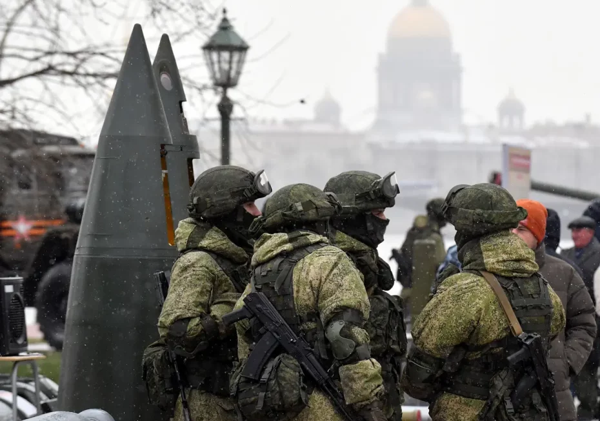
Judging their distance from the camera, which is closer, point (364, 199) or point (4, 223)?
point (364, 199)

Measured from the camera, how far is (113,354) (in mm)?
10406

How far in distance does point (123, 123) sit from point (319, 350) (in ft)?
10.8

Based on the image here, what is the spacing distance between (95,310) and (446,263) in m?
4.14

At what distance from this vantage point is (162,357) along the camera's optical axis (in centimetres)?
929

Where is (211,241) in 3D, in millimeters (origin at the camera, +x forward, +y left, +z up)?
(9190, 406, -140)

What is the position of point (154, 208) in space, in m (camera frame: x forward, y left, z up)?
(10.66, 0.77, 0.01)

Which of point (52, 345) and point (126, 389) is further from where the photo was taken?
point (52, 345)

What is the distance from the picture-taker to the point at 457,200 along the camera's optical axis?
853 cm

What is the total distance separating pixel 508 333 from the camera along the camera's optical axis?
8.06m

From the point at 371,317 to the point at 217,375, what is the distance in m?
0.75

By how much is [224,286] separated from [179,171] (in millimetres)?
2106

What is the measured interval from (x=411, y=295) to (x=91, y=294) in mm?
6387

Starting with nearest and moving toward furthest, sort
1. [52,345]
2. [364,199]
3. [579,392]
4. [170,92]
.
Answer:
[364,199], [170,92], [579,392], [52,345]

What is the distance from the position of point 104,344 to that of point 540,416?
9.97 feet

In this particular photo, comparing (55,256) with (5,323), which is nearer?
(5,323)

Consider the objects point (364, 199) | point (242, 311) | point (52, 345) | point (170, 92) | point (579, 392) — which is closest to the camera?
point (242, 311)

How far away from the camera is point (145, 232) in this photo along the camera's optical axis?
1058cm

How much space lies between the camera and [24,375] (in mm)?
21531

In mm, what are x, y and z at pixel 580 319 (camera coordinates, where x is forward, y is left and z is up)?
(10765, -1506, -586)

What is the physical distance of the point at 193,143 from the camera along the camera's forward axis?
1144cm

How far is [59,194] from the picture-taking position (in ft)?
95.0

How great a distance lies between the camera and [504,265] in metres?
8.18
